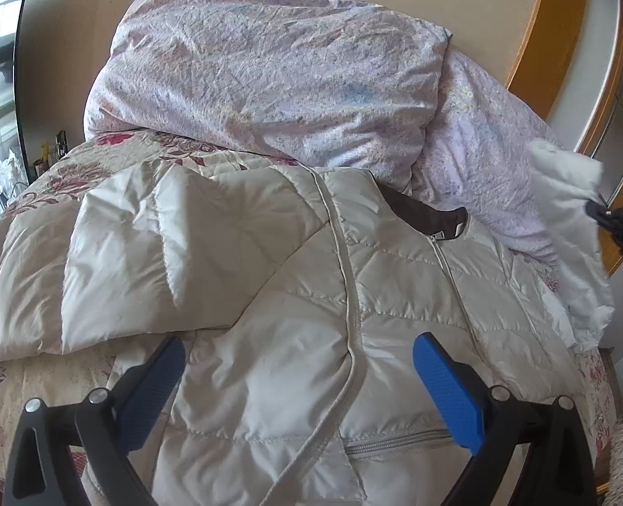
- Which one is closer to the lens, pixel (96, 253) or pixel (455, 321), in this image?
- That would be pixel (96, 253).
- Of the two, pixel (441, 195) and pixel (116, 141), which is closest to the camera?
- Pixel (116, 141).
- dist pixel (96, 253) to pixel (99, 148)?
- It comes to 29 cm.
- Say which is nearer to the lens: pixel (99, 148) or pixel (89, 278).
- pixel (89, 278)
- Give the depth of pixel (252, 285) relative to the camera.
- It's roughly 20 cm from the lens.
